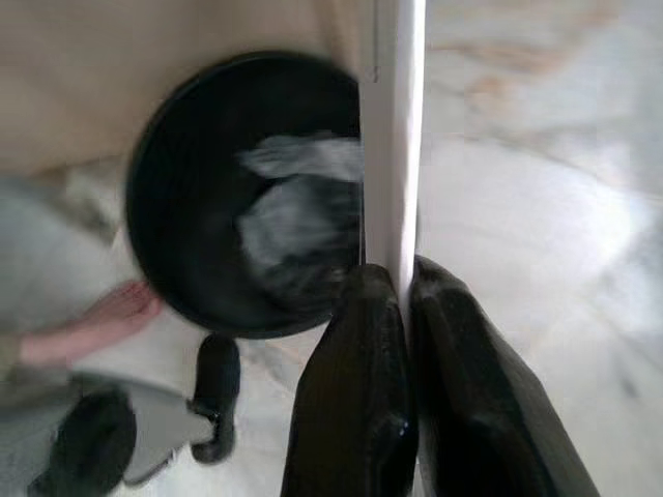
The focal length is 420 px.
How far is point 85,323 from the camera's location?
26.09 inches

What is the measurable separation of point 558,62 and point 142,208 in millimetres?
629

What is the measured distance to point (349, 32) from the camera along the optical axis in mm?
432

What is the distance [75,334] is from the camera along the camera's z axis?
649mm

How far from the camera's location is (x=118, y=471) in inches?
12.30

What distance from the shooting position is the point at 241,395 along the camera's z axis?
0.642 m

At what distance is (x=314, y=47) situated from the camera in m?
0.437

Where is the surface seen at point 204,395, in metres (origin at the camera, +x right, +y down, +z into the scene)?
(-0.186, 0.225, 0.615)

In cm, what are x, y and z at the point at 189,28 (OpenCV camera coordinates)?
(-13.2, -19.9, 38.9)

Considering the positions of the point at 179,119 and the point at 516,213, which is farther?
the point at 516,213

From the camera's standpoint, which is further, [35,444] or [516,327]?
[516,327]

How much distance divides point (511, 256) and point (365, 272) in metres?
0.595

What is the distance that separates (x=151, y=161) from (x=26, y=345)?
15.50 inches

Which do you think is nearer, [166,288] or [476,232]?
[166,288]

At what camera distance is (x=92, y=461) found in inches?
11.50

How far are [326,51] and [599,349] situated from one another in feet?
1.755

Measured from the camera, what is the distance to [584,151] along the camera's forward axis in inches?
24.35
